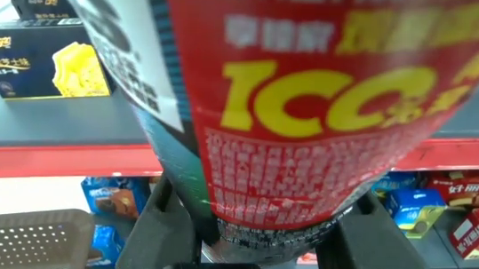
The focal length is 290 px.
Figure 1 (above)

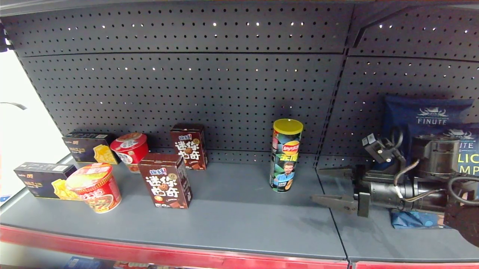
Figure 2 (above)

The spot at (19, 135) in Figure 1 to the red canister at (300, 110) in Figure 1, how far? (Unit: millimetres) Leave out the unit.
420

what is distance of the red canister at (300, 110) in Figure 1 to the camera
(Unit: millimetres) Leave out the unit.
37

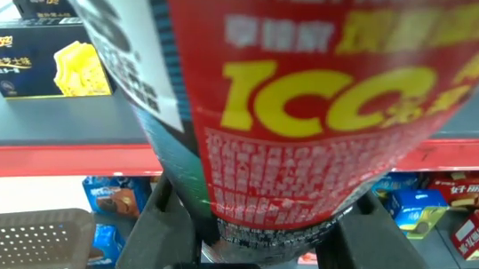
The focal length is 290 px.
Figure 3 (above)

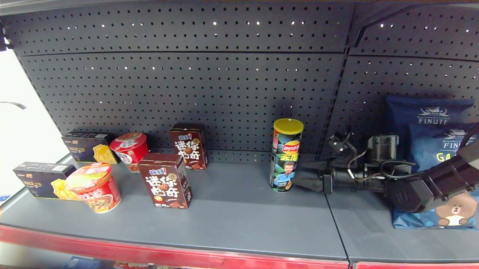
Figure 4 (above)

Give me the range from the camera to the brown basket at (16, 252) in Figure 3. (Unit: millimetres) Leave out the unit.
335

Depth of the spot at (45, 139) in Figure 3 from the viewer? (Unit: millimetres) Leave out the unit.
349

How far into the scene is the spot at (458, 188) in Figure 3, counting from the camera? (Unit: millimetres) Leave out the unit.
660

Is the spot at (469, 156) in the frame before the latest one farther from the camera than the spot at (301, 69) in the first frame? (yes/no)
yes

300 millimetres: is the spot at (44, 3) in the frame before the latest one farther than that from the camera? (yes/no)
yes

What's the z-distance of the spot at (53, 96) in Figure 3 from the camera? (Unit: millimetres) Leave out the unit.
407

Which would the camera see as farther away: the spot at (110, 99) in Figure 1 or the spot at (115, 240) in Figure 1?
spot at (115, 240) in Figure 1

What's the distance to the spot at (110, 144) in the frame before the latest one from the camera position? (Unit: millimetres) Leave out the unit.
348

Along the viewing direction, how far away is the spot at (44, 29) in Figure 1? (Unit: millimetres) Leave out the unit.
346

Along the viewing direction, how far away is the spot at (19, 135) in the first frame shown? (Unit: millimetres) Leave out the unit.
353

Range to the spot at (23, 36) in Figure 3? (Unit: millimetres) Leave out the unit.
348

